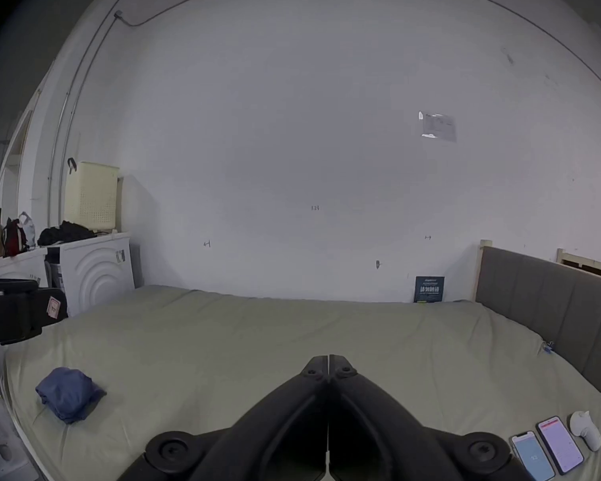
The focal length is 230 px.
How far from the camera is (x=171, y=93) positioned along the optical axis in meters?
1.26

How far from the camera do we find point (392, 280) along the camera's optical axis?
1.12m

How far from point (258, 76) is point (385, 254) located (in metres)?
1.29

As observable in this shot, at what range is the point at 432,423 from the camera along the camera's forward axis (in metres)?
0.30

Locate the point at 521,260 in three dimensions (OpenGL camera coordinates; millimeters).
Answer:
(892, -56, -610)

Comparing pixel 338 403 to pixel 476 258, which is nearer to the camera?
pixel 338 403

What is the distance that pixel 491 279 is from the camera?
81.3 cm

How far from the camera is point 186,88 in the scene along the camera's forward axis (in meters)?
1.24

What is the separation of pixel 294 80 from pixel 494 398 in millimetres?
1619

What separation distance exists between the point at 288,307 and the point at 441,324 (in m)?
0.66

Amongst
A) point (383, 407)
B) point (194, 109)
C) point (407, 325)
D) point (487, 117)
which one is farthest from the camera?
point (194, 109)

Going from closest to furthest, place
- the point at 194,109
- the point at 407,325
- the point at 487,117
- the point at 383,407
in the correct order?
the point at 383,407
the point at 407,325
the point at 487,117
the point at 194,109

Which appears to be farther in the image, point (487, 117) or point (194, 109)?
point (194, 109)

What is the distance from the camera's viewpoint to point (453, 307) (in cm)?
87.2

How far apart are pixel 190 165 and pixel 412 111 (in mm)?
1336

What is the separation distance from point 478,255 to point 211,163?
1623mm

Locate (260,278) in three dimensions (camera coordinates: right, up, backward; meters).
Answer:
(-0.226, -0.212, -1.245)

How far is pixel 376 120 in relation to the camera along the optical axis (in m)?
1.07

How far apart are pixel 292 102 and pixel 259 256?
88.5 centimetres

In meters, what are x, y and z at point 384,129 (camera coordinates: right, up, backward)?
(0.430, 0.607, -1.066)

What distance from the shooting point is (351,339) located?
0.69m

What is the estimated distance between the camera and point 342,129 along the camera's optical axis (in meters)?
1.10

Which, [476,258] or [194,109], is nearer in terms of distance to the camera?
[476,258]
